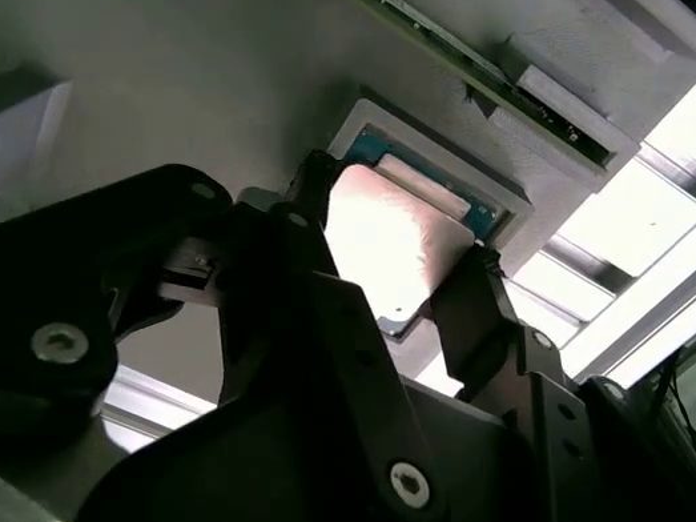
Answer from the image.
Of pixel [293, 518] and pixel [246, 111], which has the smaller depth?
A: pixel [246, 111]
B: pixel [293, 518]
B
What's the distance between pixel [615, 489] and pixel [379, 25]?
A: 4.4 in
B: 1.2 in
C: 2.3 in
A
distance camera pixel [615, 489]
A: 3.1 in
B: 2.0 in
A
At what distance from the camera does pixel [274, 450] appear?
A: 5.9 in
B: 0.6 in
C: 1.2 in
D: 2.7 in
D
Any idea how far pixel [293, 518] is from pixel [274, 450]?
0.4 in.
